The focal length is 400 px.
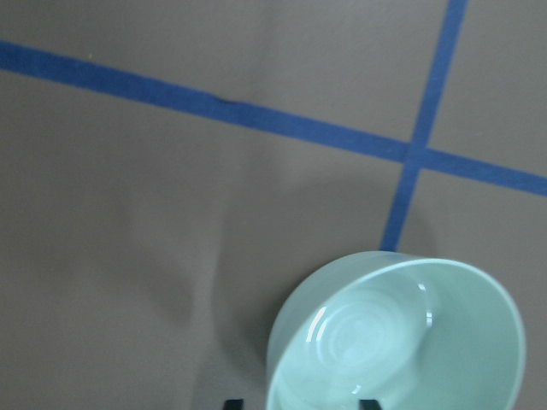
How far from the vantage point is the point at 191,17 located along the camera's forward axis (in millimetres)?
153

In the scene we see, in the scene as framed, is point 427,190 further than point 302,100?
Yes

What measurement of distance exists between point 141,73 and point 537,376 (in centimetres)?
27.7

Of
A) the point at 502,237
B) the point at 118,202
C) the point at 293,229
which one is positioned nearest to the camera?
the point at 118,202

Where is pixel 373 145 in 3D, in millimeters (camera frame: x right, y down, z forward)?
(46, -28, 182)

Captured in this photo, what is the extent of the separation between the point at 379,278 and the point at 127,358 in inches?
4.81

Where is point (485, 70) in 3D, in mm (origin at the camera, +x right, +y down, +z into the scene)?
(100, -64, 186)

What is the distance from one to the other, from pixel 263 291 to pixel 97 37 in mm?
126

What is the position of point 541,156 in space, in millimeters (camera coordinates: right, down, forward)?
(139, -26, 205)

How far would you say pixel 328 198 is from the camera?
18.3 cm

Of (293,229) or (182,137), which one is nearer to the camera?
(182,137)

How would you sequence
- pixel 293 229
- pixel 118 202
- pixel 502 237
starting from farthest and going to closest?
pixel 502 237, pixel 293 229, pixel 118 202

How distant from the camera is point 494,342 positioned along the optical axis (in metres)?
0.181

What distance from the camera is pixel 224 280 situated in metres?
0.180

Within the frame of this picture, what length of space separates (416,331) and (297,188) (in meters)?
0.099

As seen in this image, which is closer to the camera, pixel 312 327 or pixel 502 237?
pixel 312 327

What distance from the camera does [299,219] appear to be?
182mm

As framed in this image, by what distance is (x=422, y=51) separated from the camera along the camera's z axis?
0.177m

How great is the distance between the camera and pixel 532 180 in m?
0.207

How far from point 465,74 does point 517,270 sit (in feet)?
0.367

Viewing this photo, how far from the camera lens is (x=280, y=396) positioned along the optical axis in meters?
0.188

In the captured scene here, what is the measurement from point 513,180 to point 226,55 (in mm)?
156

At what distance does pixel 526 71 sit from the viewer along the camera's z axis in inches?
7.54
